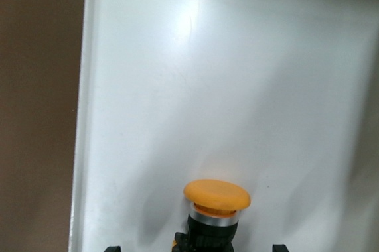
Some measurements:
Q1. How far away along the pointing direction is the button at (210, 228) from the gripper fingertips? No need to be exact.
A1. 4 centimetres more.

